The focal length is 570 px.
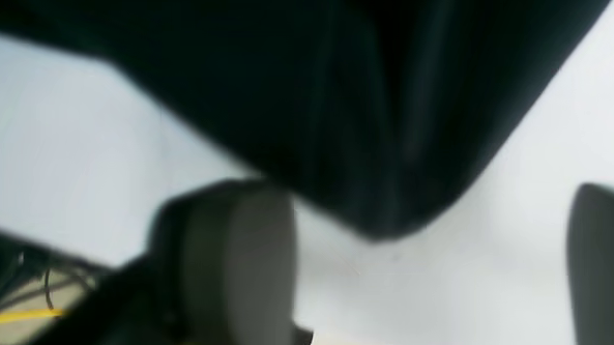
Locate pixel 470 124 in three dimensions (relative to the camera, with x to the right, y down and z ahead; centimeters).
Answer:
(3.9, -1.1, 13.2)

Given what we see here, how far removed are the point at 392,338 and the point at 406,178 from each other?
5.2 centimetres

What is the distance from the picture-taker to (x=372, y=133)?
0.440ft

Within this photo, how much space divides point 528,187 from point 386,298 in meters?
0.050

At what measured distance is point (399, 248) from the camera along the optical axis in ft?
0.504

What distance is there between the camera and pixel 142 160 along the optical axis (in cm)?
15.8

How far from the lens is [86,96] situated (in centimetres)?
15.7

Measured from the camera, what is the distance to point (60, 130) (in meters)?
0.160

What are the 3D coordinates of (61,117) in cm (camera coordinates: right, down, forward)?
(-5.9, -1.2, 15.9)

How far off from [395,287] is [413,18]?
72 mm

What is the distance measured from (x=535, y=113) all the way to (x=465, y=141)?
0.022 meters

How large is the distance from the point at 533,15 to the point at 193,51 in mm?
77

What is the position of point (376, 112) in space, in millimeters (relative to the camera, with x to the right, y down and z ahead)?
(16, -14, 133)

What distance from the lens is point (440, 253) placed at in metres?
0.152

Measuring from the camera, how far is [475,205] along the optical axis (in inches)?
5.80

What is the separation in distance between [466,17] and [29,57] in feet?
0.342

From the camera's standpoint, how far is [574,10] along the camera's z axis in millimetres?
123

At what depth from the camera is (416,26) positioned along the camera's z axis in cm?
12.8
